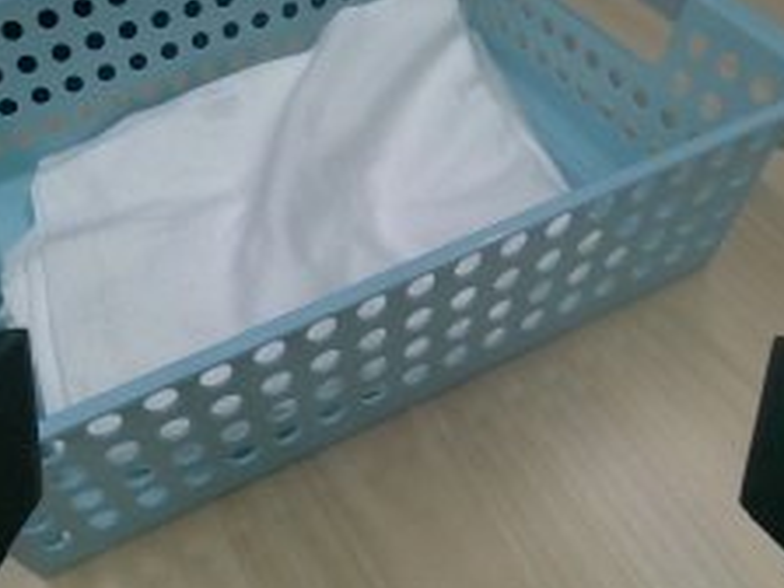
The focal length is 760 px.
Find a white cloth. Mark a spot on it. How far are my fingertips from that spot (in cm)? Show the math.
Where the fingertips would meet: pixel (374, 345), depth ≈ 11.2 cm
White cloth: pixel (260, 190), depth ≈ 29.4 cm
Ahead = object depth - fingertip depth = 29.4 - 11.2 = 18.2 cm
Right of the fingertips ≈ -2.9 cm
Down from the fingertips ≈ -4.9 cm
Total distance = √(ahead² + right² + down²) = √(18.2² + (-2.9)² + (-4.9)²) = 19.1 cm
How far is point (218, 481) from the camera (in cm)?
24.0
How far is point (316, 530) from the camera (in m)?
0.24
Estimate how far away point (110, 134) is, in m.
0.34
